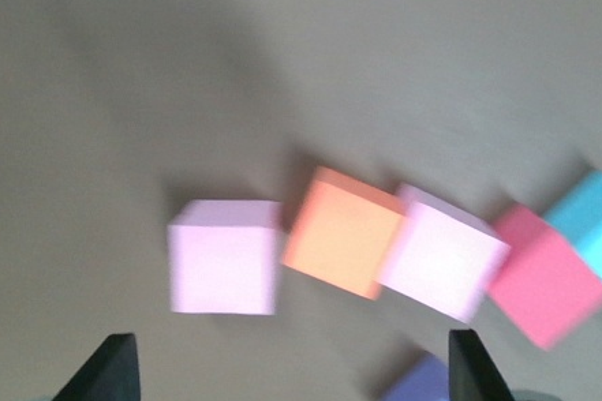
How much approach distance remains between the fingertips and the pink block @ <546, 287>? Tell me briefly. Still 17.2 centimeters.
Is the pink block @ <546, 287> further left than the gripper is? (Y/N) N
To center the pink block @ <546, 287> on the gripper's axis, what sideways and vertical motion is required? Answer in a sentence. It's 15.4 centimeters right and 5.3 centimeters down.
